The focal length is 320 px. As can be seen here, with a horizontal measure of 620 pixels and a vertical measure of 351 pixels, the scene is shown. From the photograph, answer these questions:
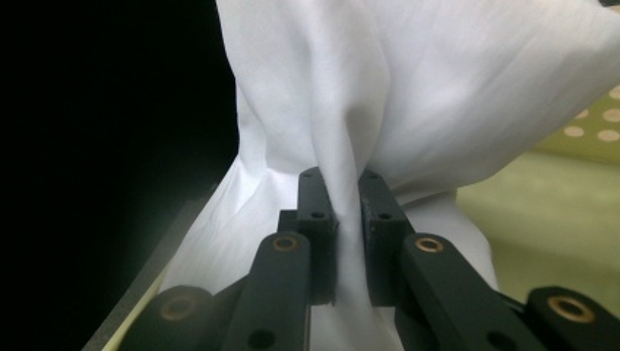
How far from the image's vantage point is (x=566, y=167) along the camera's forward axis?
0.196m

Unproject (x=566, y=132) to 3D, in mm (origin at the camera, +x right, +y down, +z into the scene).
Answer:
(153, -25, 188)

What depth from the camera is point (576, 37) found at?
83 millimetres

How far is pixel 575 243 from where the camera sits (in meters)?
0.172

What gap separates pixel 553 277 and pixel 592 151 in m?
0.080

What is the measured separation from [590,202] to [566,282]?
0.051 metres

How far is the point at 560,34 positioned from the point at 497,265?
13.9 cm

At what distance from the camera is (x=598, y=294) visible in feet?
0.511

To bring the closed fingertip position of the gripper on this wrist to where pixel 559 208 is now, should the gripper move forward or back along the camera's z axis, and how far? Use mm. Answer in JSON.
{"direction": "forward", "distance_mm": 73}

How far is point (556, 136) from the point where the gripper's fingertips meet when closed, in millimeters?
168

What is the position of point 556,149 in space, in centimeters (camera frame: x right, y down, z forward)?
(15.7, -1.6, 20.1)

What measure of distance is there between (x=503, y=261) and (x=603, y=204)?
6.2 centimetres

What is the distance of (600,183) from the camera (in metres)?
0.183

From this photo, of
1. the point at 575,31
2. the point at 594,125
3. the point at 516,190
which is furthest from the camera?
the point at 516,190

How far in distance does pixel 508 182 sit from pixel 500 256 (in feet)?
0.171

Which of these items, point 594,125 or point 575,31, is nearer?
point 575,31

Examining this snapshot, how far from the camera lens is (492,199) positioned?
0.204m

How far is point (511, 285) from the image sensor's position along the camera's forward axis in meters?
0.173

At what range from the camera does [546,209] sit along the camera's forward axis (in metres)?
0.188

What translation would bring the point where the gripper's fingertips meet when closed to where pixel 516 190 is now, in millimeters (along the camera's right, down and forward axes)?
(123, 3, 89)

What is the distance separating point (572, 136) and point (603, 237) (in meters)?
0.059

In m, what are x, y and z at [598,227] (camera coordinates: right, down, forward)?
(0.157, 0.028, 0.171)

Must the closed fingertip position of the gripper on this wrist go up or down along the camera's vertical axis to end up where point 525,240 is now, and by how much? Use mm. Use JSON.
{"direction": "down", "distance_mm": 31}

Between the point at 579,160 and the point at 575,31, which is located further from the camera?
the point at 579,160

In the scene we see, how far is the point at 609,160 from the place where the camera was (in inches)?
7.26

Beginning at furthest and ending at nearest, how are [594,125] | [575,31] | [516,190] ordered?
[516,190]
[594,125]
[575,31]
